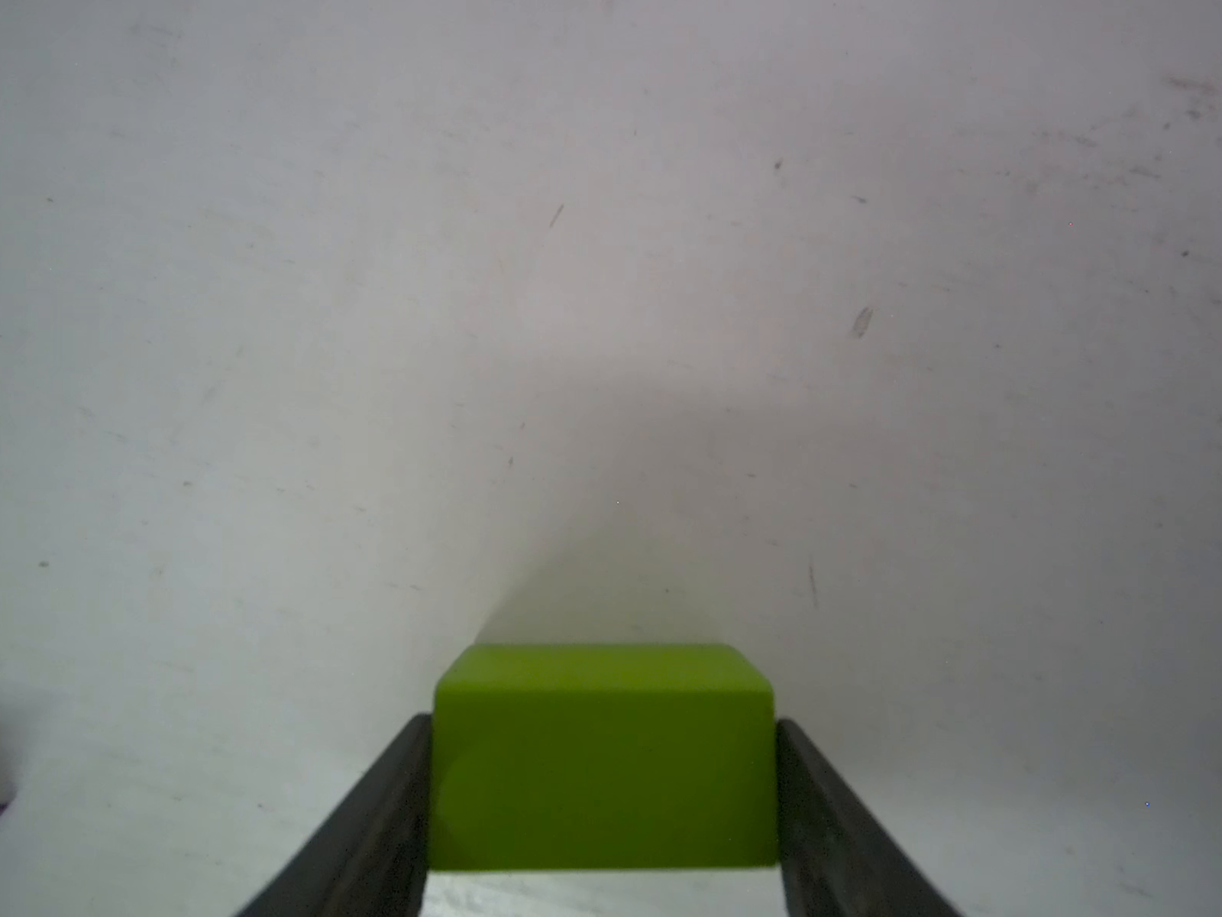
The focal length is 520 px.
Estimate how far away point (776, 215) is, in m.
0.14
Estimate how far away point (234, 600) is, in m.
0.12
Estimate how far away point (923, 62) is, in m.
0.14
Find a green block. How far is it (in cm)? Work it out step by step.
Position in the image: (600, 753)
Edge pixels: (432, 757), (773, 756)
Apparent size = sqrt((773 - 432)^2 + (757 - 756)^2) = 341 px
Physical size ≈ 5.8 cm
Distance from the camera = focal length * physical size / apparent size = 520 * 5.8 / 341 = 8.8 cm
